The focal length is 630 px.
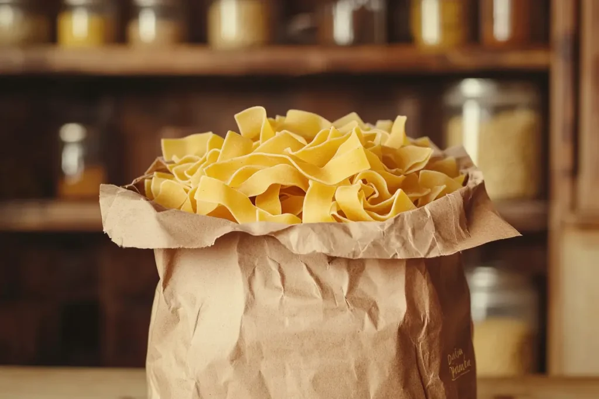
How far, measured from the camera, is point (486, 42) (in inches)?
41.2

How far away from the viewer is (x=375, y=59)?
40.3 inches

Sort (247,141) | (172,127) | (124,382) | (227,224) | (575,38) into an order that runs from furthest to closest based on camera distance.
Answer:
(172,127) → (575,38) → (124,382) → (247,141) → (227,224)

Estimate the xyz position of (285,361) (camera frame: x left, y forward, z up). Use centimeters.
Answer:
(1, 35, -9)

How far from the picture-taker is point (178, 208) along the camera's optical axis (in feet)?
1.34

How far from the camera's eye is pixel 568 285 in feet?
3.39

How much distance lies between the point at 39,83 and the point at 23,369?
83 centimetres

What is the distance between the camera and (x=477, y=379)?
0.58m

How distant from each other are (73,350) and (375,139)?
1.04m

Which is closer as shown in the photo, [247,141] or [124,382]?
[247,141]

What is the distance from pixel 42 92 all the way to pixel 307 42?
0.59 metres

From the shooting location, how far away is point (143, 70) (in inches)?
41.2

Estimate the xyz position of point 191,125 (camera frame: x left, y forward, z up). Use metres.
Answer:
(0.23, 1.30, 0.15)

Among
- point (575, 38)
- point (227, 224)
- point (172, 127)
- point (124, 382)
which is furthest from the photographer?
point (172, 127)

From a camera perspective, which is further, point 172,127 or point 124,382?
point 172,127

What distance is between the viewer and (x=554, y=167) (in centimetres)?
103

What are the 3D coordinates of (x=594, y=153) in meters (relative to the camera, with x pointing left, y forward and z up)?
(-0.47, 1.00, 0.07)

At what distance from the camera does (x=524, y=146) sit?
41.1 inches

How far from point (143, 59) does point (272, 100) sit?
1.06 feet

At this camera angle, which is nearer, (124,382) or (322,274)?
(322,274)

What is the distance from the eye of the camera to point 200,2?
4.14 ft

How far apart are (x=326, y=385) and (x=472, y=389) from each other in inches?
4.7

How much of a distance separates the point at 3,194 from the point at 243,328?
98 cm
